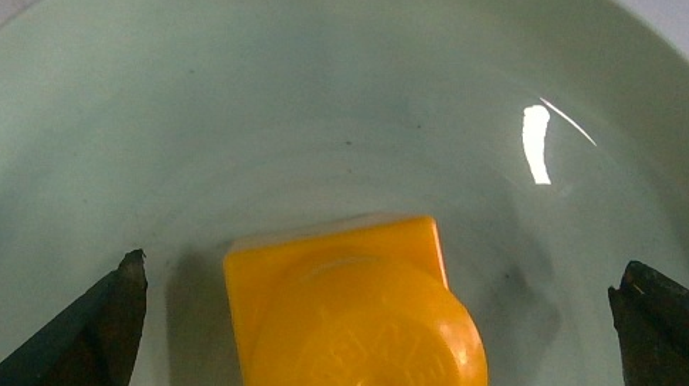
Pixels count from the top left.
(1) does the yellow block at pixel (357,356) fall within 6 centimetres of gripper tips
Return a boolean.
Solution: True
